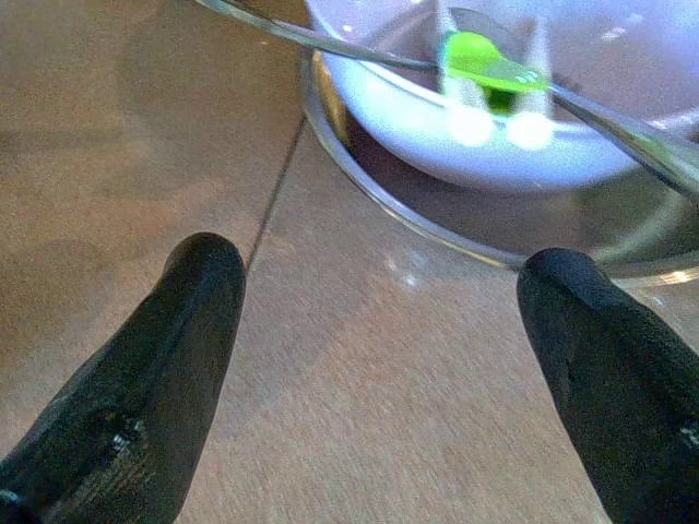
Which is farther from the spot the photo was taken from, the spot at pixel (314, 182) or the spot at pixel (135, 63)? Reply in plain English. The more distant is the spot at pixel (135, 63).
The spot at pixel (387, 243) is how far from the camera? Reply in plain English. The camera is 0.166 m from the spot at pixel (387, 243).
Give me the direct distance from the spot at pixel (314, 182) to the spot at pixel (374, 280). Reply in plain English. Estimated: 0.049 m.
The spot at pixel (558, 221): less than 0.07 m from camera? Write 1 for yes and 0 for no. 0
